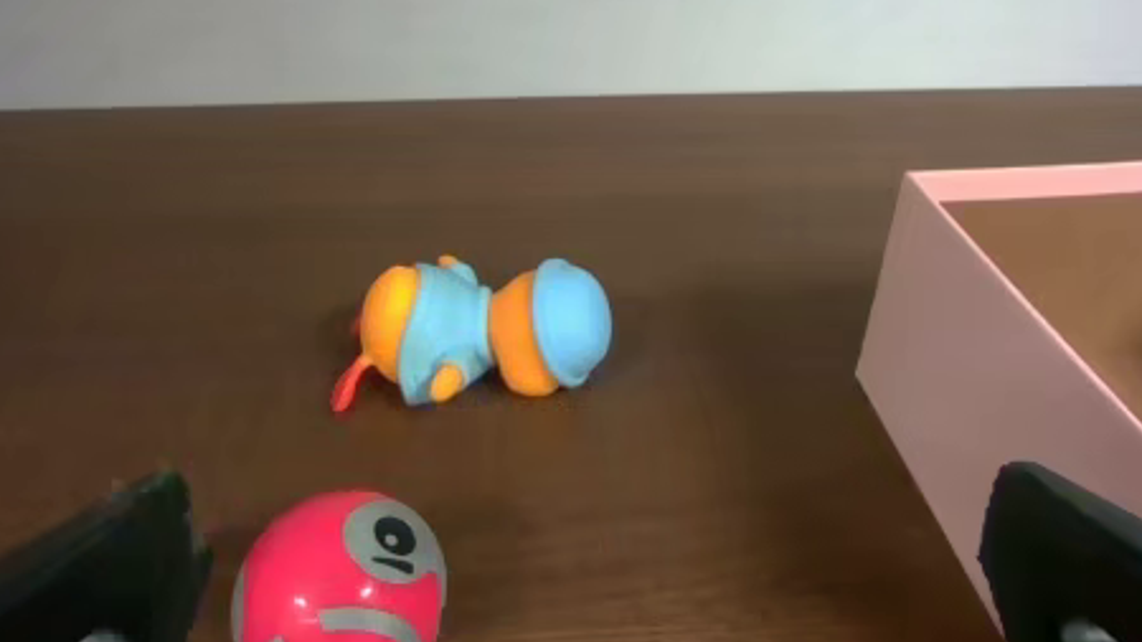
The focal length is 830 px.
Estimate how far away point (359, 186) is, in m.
0.51
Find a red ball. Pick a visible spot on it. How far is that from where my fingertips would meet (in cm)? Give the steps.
Where the fingertips would meet: at (593, 511), depth ≈ 9.5 cm
Red ball: at (341, 574), depth ≈ 21.4 cm
Ahead = object depth − fingertip depth = 21.4 − 9.5 = 11.9 cm
Right of the fingertips ≈ -6.7 cm
Down from the fingertips ≈ 5.9 cm
Distance = √(ahead² + right² + down²) = √(11.9² + (-6.7)² + 5.9²) = 14.9 cm
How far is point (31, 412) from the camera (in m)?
0.34
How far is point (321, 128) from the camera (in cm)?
57.5
